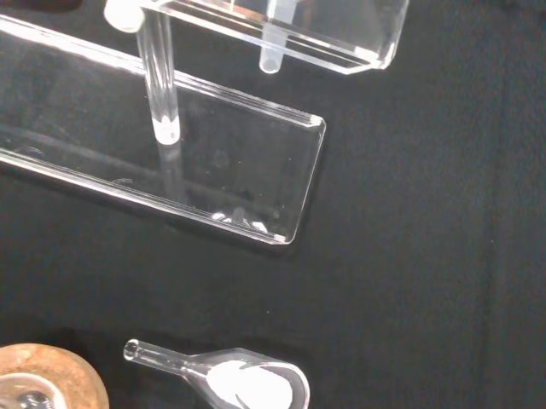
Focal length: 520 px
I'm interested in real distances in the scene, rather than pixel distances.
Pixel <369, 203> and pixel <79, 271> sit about 18.7 cm from each other.
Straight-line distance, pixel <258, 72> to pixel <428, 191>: 14.4 cm.
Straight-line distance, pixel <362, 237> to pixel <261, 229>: 6.6 cm.
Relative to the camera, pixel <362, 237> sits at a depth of 33.9 cm.
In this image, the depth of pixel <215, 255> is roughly 32.2 cm.
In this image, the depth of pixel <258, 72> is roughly 37.0 cm.
